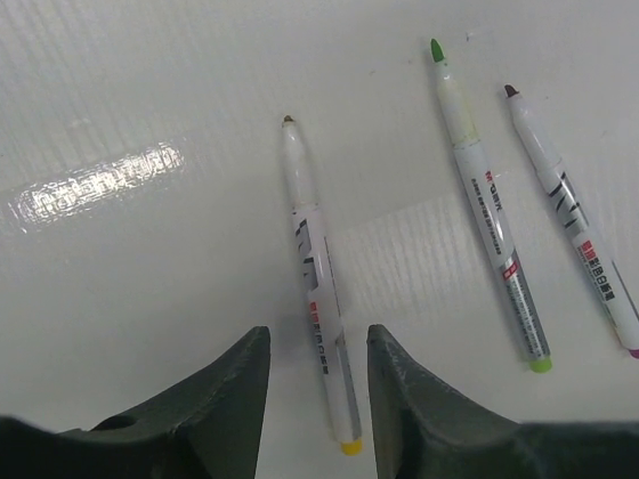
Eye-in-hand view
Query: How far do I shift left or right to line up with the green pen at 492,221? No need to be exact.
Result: Around 6 cm right.
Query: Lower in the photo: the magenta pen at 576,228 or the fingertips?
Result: The fingertips are lower in the photo.
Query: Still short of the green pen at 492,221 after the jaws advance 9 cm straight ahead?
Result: no
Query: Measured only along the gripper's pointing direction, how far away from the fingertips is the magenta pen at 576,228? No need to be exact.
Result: Roughly 4 cm.
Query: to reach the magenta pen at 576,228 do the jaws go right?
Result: yes
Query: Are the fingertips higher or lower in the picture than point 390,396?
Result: The fingertips are higher in the picture.
